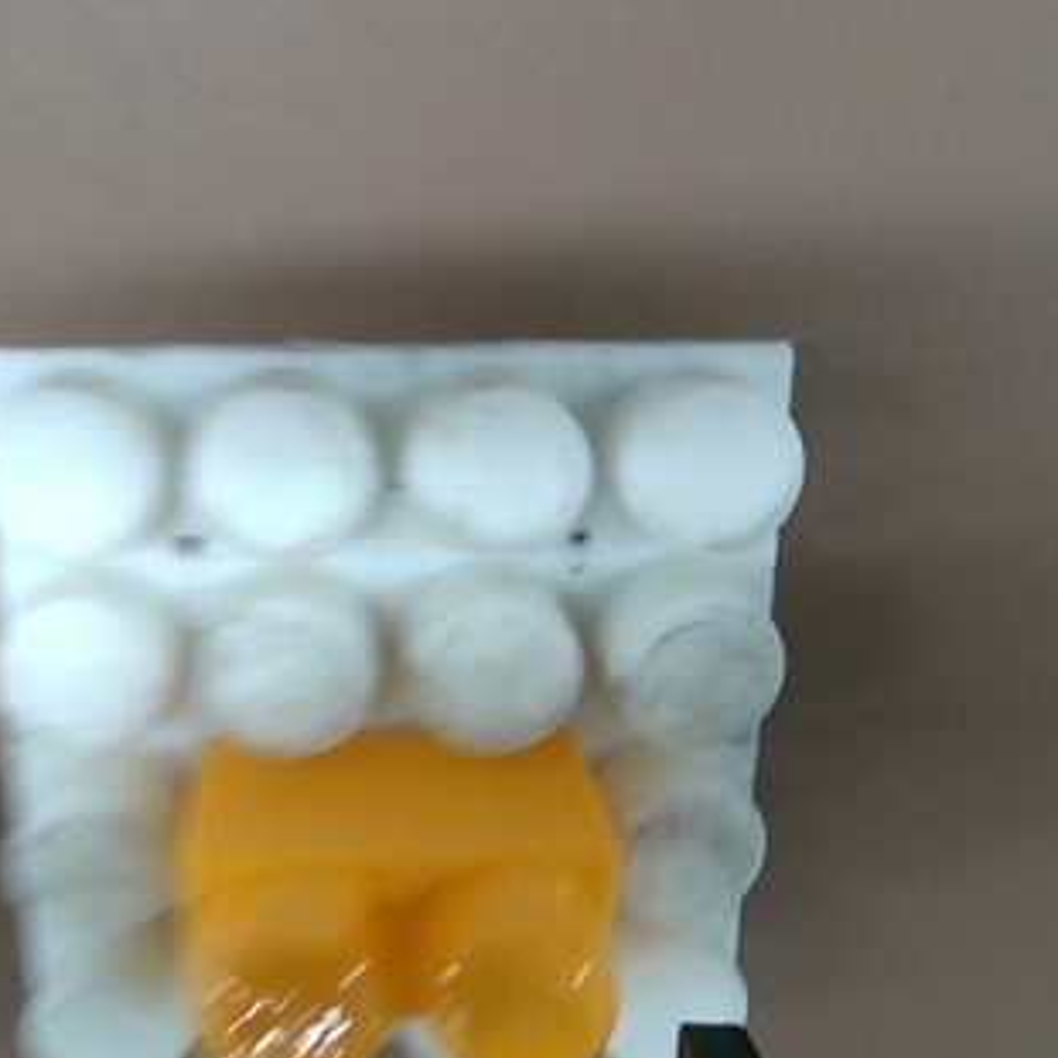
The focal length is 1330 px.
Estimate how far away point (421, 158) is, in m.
0.201
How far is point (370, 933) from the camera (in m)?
0.184
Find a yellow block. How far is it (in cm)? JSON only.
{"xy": [387, 861], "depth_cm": 18.9}
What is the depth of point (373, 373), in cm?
20.6
